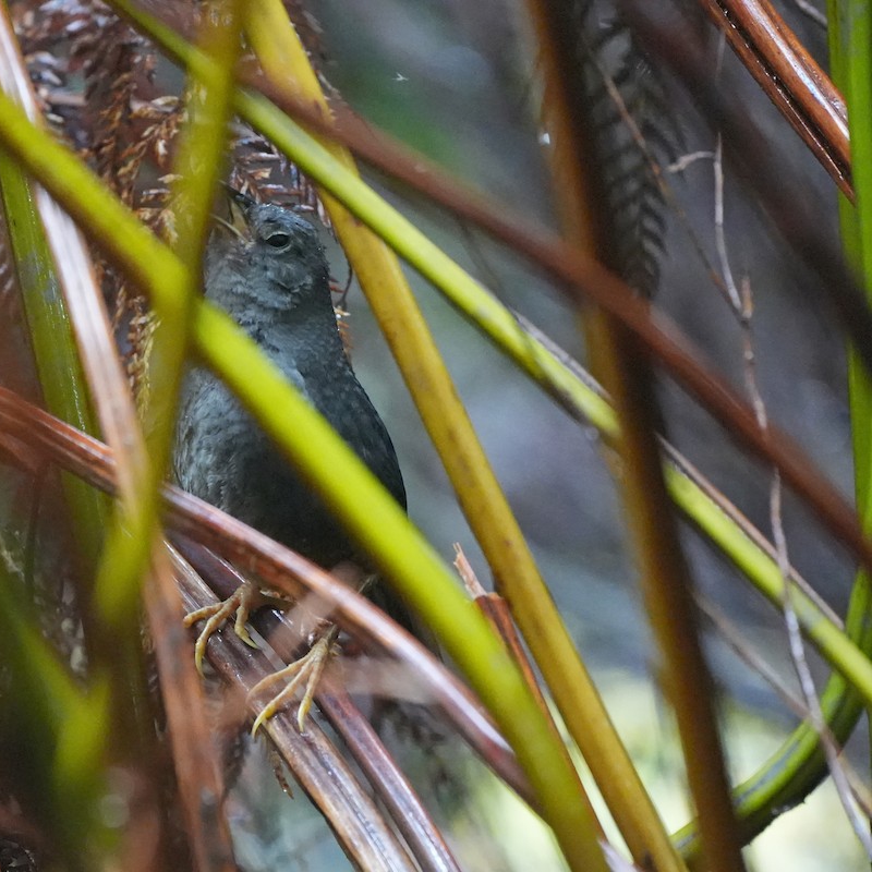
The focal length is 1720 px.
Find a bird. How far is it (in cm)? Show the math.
Position in the image: (235, 444)
Opposite edges: (266, 204), (302, 726)
Size in the image = √((302 - 266)² + (726 - 204)²) = 523 px
Actual size ≈ 8.8 cm
Distance = focal length × actual size / size in the image = 1720 × 8.8 / 523 = 28.9 cm
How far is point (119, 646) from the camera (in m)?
0.15
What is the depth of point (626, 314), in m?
0.14
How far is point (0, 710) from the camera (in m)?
0.15
